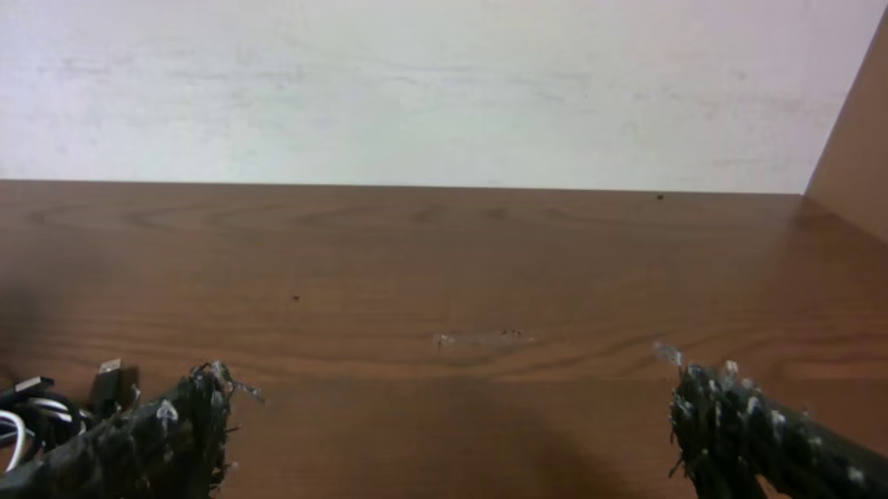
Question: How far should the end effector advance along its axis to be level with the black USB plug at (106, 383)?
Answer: 15.3 cm.

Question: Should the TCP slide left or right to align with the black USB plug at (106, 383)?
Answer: Left.

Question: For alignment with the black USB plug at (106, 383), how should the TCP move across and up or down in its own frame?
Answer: Left 21.7 cm, then down 12.9 cm.

